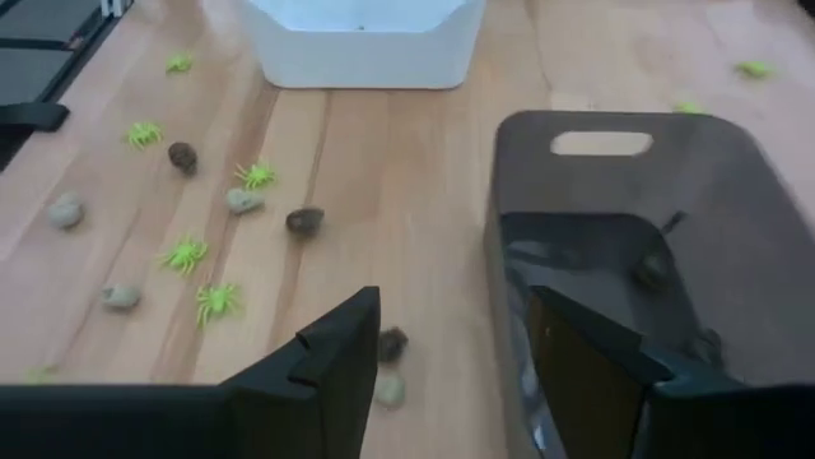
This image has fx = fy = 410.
Measured from the gripper fingertips, where does the green spider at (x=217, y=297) sit? Use mm and the camera axes x right, y down, z forward, and give x, y, z.
-127, 22, 140

camera frame (x right, y down, z forward): where is the dark brown trinket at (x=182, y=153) relative to the fingertip point, in mm?
-175, -74, 187

